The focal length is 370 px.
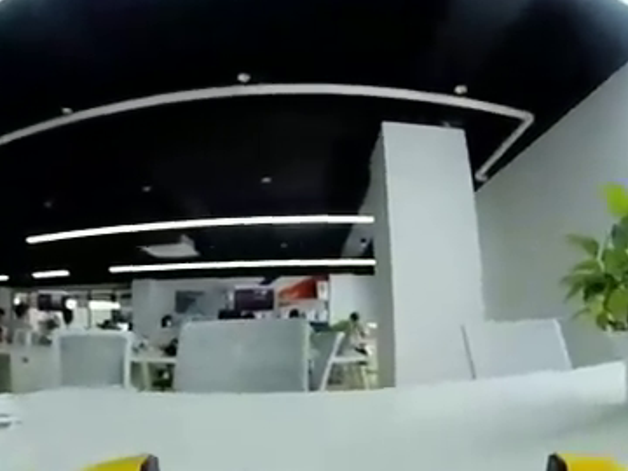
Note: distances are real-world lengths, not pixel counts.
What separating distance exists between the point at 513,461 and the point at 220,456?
0.34m

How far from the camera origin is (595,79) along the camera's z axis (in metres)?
1.77

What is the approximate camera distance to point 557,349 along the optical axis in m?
1.00

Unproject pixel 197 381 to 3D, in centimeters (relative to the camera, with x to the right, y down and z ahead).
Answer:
(-38.0, 44.6, 106.9)

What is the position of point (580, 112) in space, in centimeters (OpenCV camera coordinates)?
(177.2, -95.5, 197.7)

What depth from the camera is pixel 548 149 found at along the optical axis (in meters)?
2.35

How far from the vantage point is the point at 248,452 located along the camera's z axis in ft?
1.30

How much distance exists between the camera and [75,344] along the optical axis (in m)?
1.48

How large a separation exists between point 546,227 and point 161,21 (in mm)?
2998

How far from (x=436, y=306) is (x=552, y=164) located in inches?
55.04

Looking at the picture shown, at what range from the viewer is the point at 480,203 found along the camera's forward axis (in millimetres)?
3380

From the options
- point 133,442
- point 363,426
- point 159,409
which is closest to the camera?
point 133,442

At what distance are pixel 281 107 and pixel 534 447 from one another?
278.2 cm

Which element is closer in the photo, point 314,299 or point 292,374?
point 292,374

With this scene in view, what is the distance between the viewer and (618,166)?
64.66 inches

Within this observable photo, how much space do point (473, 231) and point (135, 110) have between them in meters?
2.81

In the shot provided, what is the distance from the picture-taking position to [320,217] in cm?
429.4

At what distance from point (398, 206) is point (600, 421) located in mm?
2297

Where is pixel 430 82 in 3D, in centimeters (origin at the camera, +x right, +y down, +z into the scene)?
(78.5, -112.5, 240.3)

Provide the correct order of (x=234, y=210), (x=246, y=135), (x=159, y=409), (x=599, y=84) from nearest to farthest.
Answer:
1. (x=159, y=409)
2. (x=599, y=84)
3. (x=246, y=135)
4. (x=234, y=210)

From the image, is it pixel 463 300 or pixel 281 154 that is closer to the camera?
pixel 463 300

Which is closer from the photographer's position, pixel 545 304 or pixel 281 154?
pixel 545 304

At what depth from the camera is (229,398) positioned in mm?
763
